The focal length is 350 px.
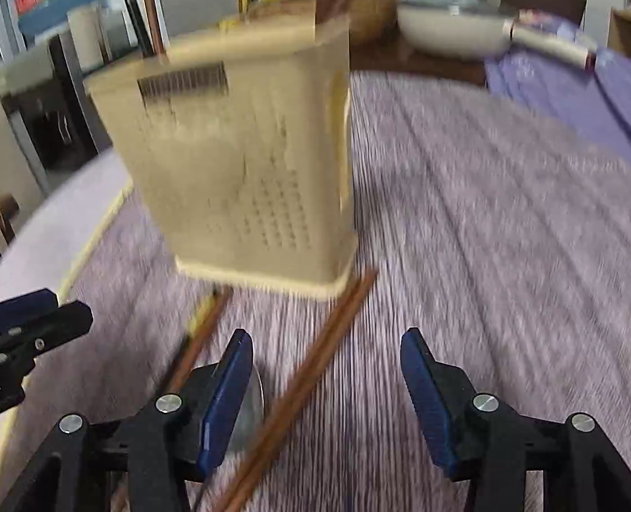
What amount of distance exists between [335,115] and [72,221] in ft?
1.159

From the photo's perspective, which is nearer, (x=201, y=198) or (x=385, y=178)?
(x=201, y=198)

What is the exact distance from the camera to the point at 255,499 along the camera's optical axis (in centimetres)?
13.9

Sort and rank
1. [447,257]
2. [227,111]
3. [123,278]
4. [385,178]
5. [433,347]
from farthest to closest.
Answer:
1. [385,178]
2. [123,278]
3. [447,257]
4. [433,347]
5. [227,111]

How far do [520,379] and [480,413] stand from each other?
4.82 inches

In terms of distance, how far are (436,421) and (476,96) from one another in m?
0.510

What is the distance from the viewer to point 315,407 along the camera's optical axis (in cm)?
17.3

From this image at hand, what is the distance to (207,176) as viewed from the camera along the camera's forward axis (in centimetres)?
17.6

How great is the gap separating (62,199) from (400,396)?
47.6 cm

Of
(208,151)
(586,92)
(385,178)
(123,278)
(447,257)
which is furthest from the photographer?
(586,92)

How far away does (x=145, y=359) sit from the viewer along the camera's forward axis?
0.205 meters

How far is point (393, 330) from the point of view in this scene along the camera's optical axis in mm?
199

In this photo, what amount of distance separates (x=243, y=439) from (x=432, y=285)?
5.83 inches

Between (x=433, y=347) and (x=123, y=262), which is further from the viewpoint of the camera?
(x=123, y=262)

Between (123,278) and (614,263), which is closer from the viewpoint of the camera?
(614,263)

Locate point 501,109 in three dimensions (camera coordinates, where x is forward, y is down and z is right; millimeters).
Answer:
(406, -203, 259)

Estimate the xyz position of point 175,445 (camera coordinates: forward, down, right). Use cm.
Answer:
(6.6, 4.3, -3.2)

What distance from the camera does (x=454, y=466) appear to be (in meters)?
0.062

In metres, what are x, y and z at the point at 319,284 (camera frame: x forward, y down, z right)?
(0.222, 0.018, 0.002)

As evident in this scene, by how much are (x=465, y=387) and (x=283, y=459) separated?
11.2 cm

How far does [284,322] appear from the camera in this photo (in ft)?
0.705

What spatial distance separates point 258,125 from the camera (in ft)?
0.474

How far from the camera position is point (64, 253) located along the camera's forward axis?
30.0 cm
